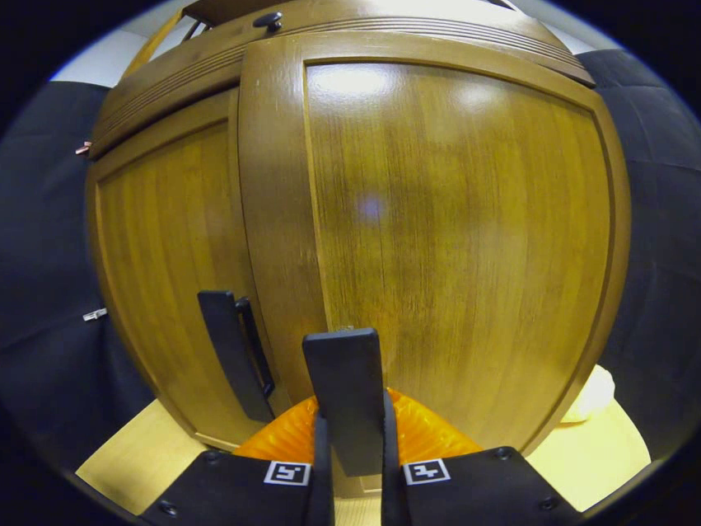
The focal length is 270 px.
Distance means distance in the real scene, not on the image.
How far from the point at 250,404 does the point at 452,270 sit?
0.479 feet

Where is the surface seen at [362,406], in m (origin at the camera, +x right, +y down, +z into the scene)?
(0.005, 0.069, 0.097)

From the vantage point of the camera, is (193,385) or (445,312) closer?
(445,312)

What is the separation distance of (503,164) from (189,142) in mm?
159

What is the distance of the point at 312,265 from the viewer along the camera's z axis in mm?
112

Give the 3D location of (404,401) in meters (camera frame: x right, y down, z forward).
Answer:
(0.025, 0.073, 0.105)

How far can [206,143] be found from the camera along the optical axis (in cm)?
11.0

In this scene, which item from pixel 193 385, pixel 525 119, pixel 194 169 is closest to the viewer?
pixel 525 119

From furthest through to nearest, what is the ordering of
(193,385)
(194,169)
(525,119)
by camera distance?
(193,385) > (194,169) > (525,119)

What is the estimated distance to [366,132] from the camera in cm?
10.1

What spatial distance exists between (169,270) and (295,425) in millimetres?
122

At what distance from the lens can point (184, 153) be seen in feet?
0.368

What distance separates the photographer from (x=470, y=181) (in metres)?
0.102

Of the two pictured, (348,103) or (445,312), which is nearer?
(348,103)

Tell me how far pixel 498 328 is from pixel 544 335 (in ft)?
0.112

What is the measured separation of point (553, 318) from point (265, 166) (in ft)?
0.567

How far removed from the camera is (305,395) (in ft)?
0.422

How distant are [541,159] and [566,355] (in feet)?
0.450

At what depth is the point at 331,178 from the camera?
0.107 meters

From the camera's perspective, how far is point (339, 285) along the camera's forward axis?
120 millimetres

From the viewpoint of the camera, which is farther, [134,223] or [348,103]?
[134,223]

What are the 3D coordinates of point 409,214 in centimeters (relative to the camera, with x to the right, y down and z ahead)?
(2.5, -2.3, 10.9)

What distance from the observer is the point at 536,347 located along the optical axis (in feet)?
0.396
